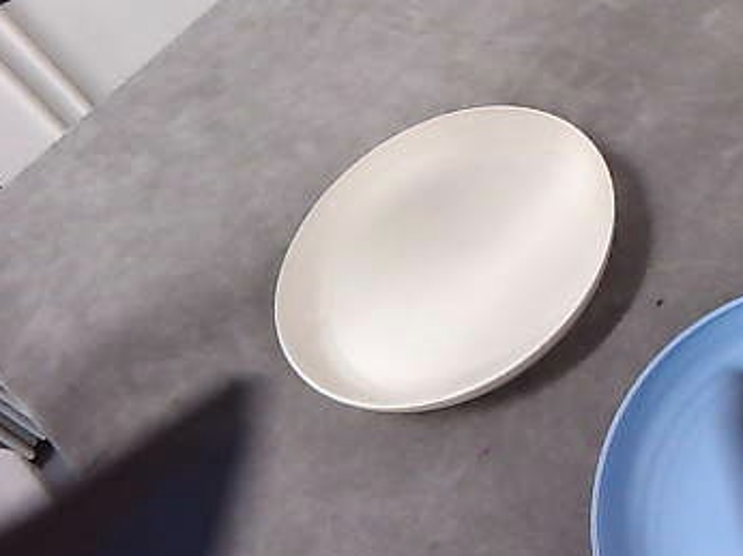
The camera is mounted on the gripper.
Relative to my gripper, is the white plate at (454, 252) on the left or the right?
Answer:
left
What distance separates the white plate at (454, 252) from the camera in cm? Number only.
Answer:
53.8
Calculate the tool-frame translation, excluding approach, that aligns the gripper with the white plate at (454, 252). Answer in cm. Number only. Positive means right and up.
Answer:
[-2.1, -16.6]
